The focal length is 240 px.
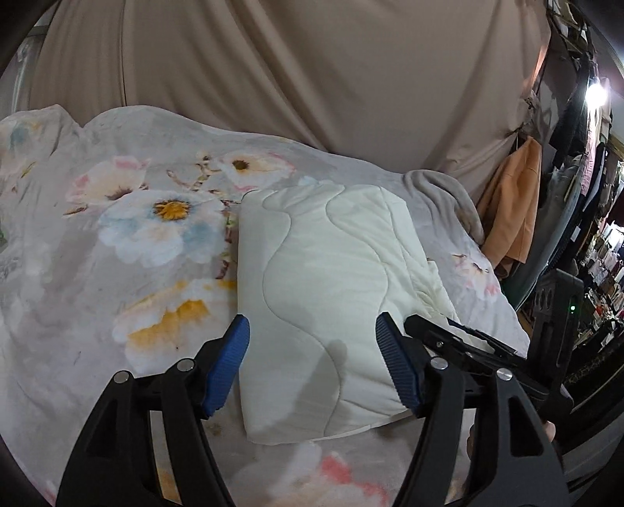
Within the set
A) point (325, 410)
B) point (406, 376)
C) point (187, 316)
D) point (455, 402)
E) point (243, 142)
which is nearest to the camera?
point (455, 402)

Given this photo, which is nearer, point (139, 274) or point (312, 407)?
point (312, 407)

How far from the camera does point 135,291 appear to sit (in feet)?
0.729

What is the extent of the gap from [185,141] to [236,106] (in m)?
0.156

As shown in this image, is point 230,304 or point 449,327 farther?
point 230,304

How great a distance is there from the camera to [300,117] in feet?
1.850

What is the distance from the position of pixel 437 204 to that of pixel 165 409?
751 millimetres

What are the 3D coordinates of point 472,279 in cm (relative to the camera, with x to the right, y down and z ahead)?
(41.9, 6.1, 51.9)

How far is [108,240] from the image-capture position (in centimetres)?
24.9

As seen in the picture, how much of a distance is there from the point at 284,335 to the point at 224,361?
109 millimetres

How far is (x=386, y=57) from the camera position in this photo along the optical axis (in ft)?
1.410

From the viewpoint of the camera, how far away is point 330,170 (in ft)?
1.891

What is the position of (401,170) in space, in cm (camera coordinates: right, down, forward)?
(29.9, -28.1, 72.5)

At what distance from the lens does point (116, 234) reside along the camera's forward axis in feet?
0.862

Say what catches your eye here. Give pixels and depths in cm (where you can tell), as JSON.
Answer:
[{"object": "cream quilted comforter", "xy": [328, 273]}, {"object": "floral sheet", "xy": [129, 242], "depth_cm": 26.5}, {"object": "tan curtain", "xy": [312, 70], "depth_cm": 45.0}]

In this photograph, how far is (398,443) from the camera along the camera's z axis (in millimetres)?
191

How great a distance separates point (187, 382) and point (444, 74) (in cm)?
80.1

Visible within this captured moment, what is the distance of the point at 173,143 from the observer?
0.449 meters
